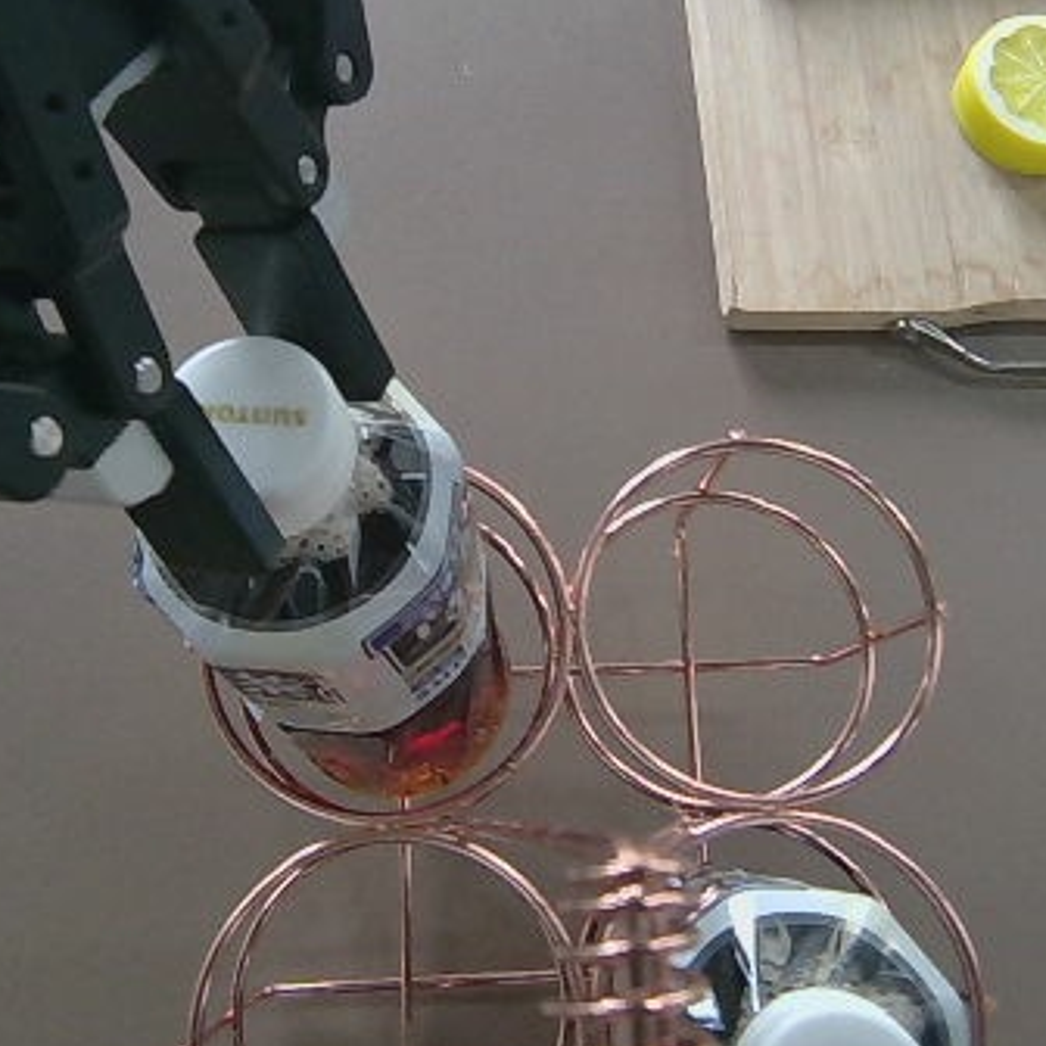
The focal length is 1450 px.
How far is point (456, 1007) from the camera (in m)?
0.424
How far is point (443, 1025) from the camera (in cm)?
42.2
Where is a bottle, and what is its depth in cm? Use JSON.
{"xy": [356, 645], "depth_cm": 27.0}
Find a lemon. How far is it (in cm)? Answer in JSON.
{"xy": [1041, 79], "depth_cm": 54.4}
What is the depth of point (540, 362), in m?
0.511
